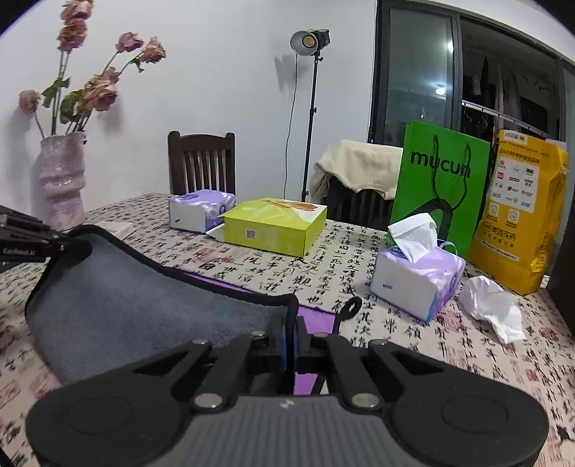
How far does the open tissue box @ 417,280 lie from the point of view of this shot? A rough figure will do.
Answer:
30 centimeters
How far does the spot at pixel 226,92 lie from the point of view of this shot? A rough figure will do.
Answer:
111 centimeters
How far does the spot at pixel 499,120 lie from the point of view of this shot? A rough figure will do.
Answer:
189 centimeters
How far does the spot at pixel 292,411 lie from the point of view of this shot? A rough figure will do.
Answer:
5 centimeters
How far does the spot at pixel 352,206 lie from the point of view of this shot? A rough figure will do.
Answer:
136 centimeters
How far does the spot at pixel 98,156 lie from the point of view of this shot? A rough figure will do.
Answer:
63 centimeters
